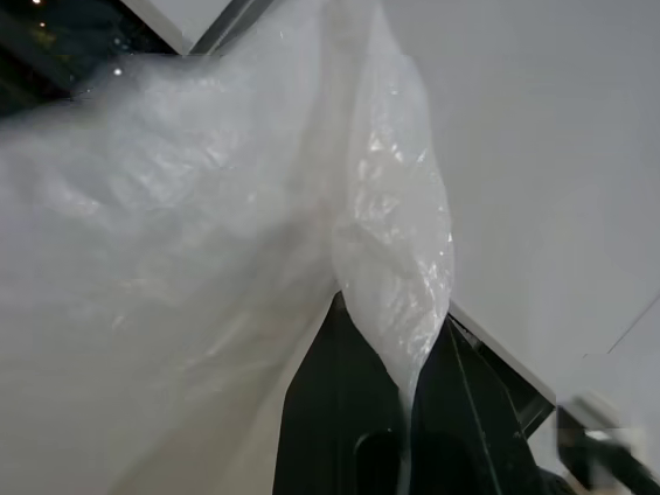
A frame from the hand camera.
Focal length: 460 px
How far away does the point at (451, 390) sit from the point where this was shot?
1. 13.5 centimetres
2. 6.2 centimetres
2. 6.2 centimetres

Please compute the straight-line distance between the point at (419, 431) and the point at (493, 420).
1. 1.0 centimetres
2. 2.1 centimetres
1. 1.0 centimetres

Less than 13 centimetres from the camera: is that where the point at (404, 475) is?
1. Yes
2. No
1. Yes

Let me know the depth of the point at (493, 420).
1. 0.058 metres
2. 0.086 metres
1. 0.058 metres

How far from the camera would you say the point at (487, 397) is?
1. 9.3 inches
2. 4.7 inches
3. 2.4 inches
3. 2.4 inches

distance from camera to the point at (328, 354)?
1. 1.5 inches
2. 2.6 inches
2. 2.6 inches

